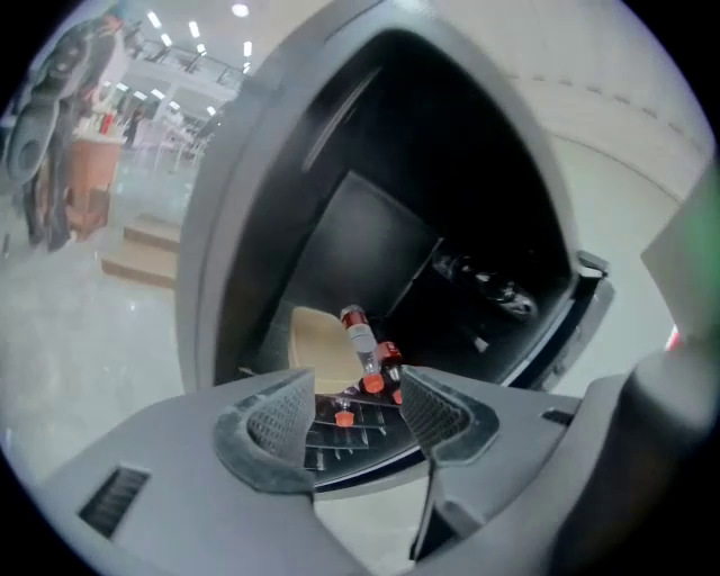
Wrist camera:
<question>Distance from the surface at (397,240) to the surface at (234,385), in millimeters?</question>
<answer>418 mm</answer>
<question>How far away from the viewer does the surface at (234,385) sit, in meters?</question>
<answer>0.070 m</answer>
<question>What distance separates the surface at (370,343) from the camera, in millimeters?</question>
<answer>353 mm</answer>
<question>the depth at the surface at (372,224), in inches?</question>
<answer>15.6 in</answer>
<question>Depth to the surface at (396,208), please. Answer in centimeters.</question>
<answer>38.6 cm</answer>
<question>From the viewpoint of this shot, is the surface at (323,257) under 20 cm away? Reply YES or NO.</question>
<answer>NO</answer>
